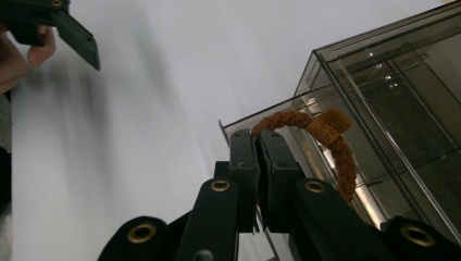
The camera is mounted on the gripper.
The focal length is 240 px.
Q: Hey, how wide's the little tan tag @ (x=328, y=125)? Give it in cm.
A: 1.3 cm
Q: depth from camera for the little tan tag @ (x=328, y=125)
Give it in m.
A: 0.087 m
